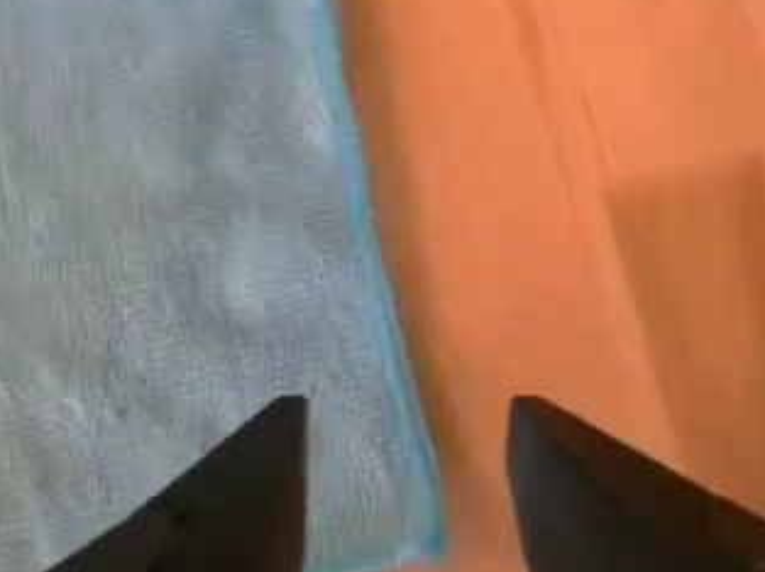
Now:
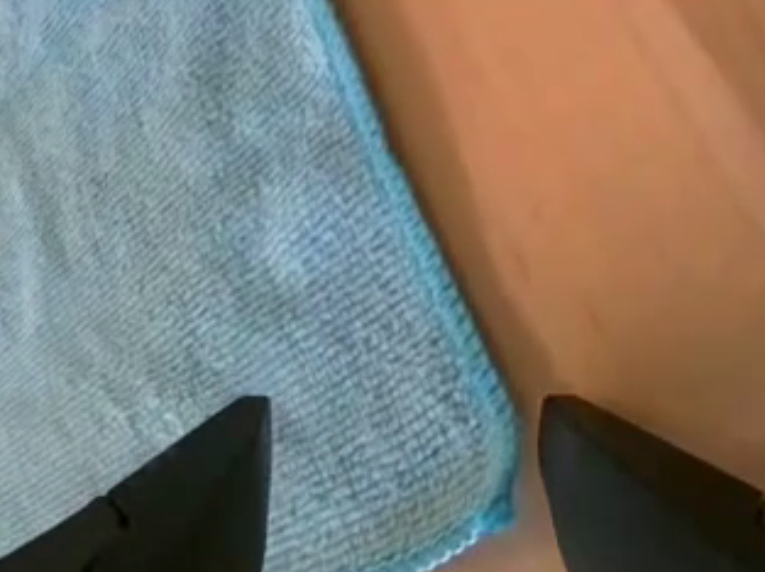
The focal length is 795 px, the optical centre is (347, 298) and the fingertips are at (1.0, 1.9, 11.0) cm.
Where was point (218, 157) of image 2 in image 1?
[189, 175]
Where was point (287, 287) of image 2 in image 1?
[240, 316]
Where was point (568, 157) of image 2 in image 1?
[513, 305]
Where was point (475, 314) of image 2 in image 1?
[419, 388]
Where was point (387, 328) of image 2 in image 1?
[335, 377]
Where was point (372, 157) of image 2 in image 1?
[358, 236]
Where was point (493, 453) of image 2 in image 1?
[419, 499]
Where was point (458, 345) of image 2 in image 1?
[400, 408]
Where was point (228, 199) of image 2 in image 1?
[192, 218]
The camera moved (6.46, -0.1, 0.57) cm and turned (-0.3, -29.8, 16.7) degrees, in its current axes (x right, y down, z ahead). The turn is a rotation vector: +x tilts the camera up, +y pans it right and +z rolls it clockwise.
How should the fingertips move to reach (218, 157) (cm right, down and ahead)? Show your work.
Match in image 1: (189, 175)
Lens distortion: small
Without the rotation = (189, 175) rotated by (0.3, 29.8, -16.7) degrees = (576, 158)
Shift in x = 576 - 218 = 358 px
Pixels from centre = 576 - 347 = 229 px
Depth = (focal length * move right - pixels from centre * move ahead) / shift = (795 * 6.46 - 229 * 0.57) / 358 = (5135.7 - 130.53) / 358 = 5005.17 / 358 = 14.0 cm
Right of the camera = (x - centre x) * depth / focal length = (218 - 347) * 14.0 / 795 = -2.3 cm
Down from the camera = (y - centre y) * depth / focal length = (157 - 298) * 14.0 / 795 = -2.5 cm
From the fingertips = (right, down, depth) - fingertips = (-2.3, -2.5, 14.0) - (1.0, 1.9, 11.0) = (-3.3, -4.4, 3.0) cm
Between the fingers? no
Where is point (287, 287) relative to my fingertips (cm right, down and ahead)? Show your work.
Match in image 1: (240, 316)
Lens distortion: small
Without the rotation = (240, 316) rotated by (0.3, 29.8, -16.7) degrees = (674, 281)
Shift in x = 674 - 287 = 387 px
Pixels from centre = 674 - 347 = 327 px
Depth = (focal length * move right - pixels from centre * move ahead) / shift = (795 * 6.46 - 327 * 0.57) / 387 = (5135.7 - 186.39) / 387 = 4949.31 / 387 = 12.8 cm
Right of the camera = (x - centre x) * depth / focal length = (287 - 347) * 12.8 / 795 = -1.0 cm
Down from the camera = (y - centre y) * depth / focal length = (287 - 298) * 12.8 / 795 = -0.2 cm
From the fingertips = (right, down, depth) - fingertips = (-1.0, -0.2, 12.8) - (1.0, 1.9, 11.0) = (-2.0, -2.1, 1.8) cm
Between the fingers? no
